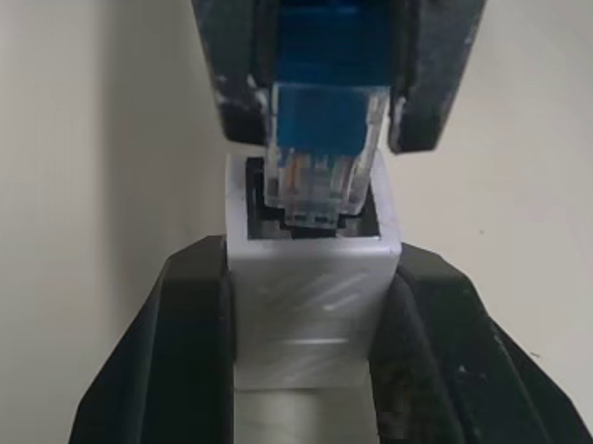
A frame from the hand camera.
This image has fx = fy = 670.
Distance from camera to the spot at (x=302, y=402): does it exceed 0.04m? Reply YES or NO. YES
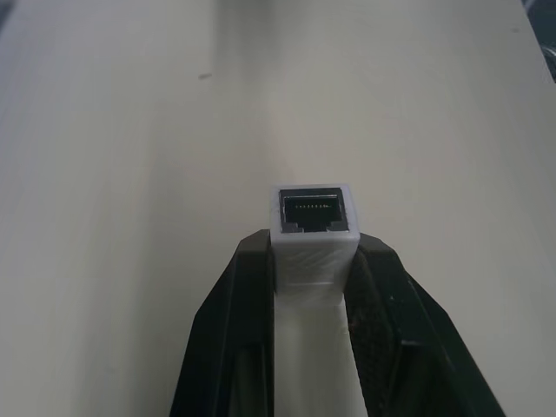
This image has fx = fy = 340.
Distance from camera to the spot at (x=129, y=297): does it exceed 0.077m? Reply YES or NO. YES
